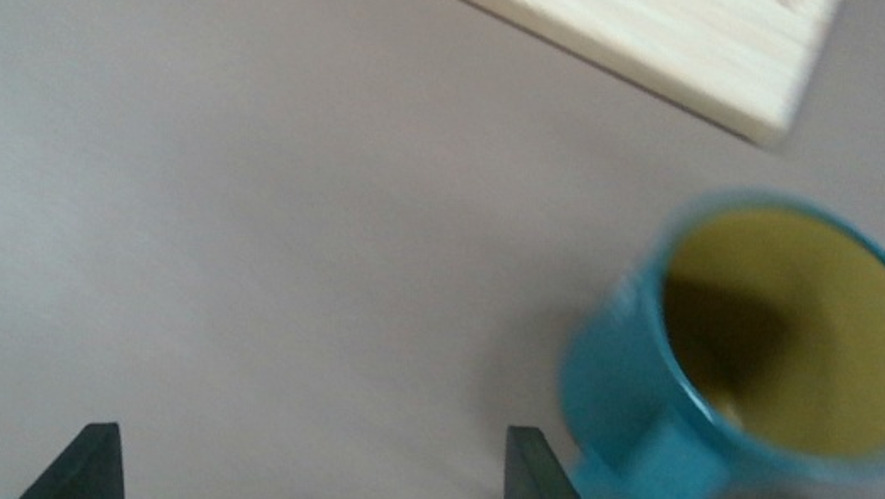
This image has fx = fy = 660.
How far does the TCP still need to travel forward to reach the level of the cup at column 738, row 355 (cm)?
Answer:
approx. 9.2 cm
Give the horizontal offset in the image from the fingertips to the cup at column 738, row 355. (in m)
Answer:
right 0.161 m
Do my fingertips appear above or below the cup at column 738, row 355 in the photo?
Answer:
below
